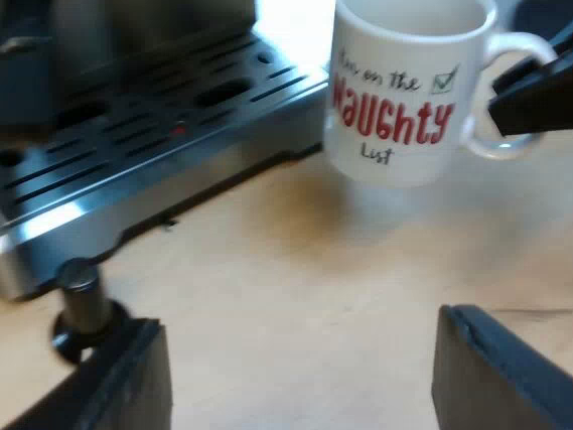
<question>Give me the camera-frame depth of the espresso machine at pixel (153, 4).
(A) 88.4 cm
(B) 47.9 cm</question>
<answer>B</answer>
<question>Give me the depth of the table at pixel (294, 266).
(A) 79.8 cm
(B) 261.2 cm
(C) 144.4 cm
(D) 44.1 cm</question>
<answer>D</answer>
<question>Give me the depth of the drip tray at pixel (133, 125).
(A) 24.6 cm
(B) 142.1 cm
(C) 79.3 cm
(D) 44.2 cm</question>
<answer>D</answer>
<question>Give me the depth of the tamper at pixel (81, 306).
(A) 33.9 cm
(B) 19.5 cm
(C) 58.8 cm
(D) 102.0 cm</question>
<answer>A</answer>
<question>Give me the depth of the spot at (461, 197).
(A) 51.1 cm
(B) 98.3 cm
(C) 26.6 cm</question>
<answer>A</answer>
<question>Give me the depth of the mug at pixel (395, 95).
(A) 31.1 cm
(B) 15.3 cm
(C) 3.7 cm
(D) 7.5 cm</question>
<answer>A</answer>
